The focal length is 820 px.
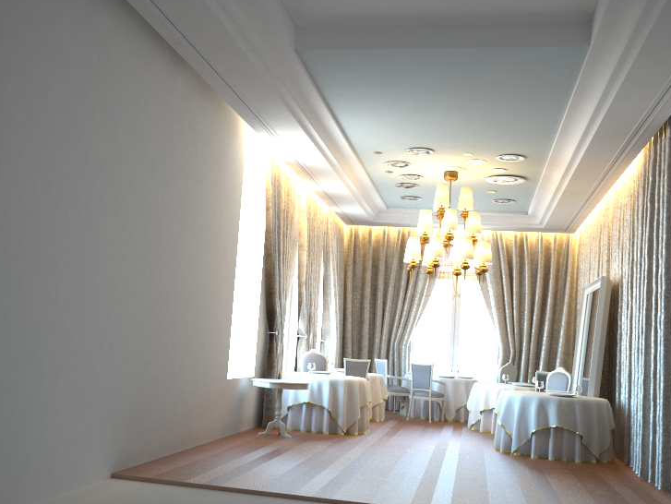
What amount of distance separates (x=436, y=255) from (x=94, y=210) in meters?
6.96

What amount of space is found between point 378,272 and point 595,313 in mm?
6146

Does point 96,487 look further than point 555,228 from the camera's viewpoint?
No

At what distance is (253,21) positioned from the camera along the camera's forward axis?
24.8 ft

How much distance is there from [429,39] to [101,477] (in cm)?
524

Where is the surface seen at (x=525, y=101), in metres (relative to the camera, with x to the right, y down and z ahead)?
(2.23, -1.78, 9.78)

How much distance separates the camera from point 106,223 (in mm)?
7068

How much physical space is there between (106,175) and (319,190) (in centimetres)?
794

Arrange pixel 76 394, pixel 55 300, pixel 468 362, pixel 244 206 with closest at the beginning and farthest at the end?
pixel 55 300, pixel 76 394, pixel 244 206, pixel 468 362

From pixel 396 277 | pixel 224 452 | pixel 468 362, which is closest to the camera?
pixel 224 452

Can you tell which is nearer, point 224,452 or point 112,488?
point 112,488

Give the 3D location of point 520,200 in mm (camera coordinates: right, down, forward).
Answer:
(3534, -986, 15959)

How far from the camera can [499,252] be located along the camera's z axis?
59.5 ft

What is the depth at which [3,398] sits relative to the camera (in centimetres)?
559

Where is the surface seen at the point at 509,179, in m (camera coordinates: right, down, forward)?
(2.94, -1.23, 14.02)

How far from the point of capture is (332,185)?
1418cm

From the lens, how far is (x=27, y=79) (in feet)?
18.7

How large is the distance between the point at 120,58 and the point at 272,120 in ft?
10.7

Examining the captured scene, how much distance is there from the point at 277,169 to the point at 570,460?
19.4 feet

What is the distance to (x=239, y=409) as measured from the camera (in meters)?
11.5

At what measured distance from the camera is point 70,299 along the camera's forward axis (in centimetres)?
649

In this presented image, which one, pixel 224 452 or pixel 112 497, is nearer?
pixel 112 497

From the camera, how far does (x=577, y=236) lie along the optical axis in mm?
18116
